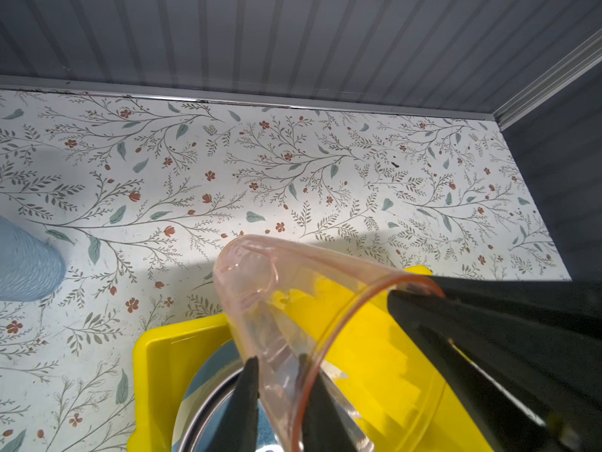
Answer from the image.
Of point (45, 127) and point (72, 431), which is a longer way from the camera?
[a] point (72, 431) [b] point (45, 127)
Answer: [b] point (45, 127)
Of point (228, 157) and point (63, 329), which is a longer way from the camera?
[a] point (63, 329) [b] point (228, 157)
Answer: [b] point (228, 157)
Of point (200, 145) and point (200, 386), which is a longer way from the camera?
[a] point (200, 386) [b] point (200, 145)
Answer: [b] point (200, 145)
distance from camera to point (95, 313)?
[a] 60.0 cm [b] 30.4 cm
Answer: [b] 30.4 cm
